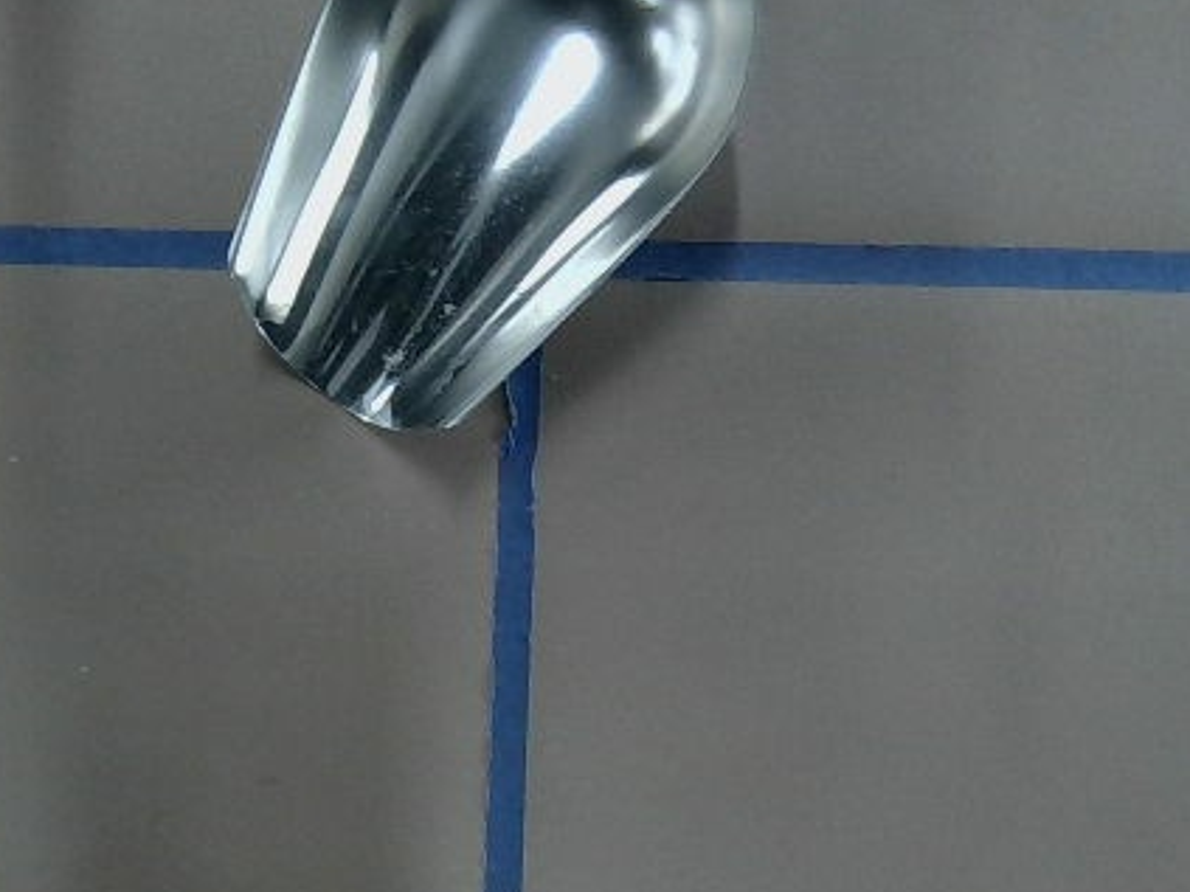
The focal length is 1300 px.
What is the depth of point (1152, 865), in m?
0.332
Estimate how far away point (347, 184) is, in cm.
31.6
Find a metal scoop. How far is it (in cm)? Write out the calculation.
Location: (521, 80)
Endpoints: (309, 56), (674, 204)
Size in pixels = √((674 - 309)² + (204 - 56)²) = 394 px
Real size ≈ 9.3 cm
Distance from the camera = focal length · real size / size in pixels = 1300 · 9.3 / 394 = 30.7 cm
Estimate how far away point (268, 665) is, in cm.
34.3
